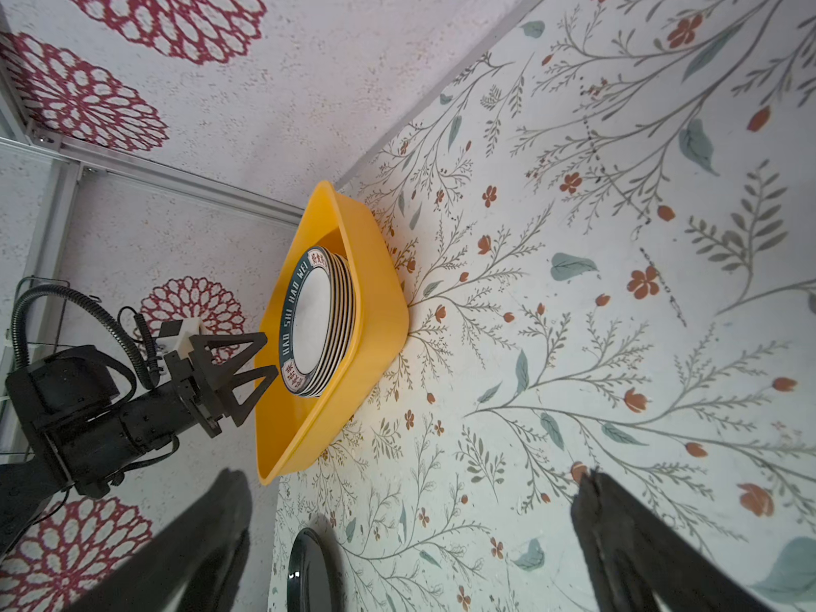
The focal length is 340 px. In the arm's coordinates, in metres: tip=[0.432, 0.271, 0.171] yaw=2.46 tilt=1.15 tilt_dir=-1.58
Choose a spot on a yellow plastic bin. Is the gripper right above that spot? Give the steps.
Yellow plastic bin: at (343, 226)
Spot straight below the gripper: (648, 456)
Gap right in the picture ≈ -0.213 m
Gap up in the picture ≈ 0.196 m
Picture right, in the arm's axes = (cos(yaw), sin(yaw)) = (cos(2.46), sin(2.46)) = (-0.777, 0.630)
Picture up, in the arm's axes = (-sin(yaw), cos(yaw)) = (-0.630, -0.777)
Move = gap right * picture right + gap up * picture up = -0.213 * (-0.777, 0.630) + 0.196 * (-0.630, -0.777) = (0.042, -0.286) m
New position = tip + move = (0.432, 0.271) + (0.042, -0.286) = (0.474, -0.015) m
Length of the move = sqrt(0.042^2 + (-0.286)^2) = 0.289 m
Lined up (within 0.02 m)? 0.289 >= 0.02, so no
